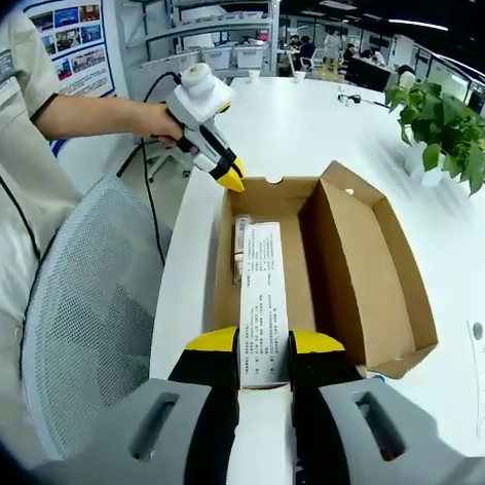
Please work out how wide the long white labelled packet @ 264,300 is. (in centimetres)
about 2.6 centimetres
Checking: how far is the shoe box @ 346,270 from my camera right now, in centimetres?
about 24.5 centimetres
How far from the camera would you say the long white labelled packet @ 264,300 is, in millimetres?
about 121 millimetres
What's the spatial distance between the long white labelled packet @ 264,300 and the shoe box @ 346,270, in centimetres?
about 15.8 centimetres
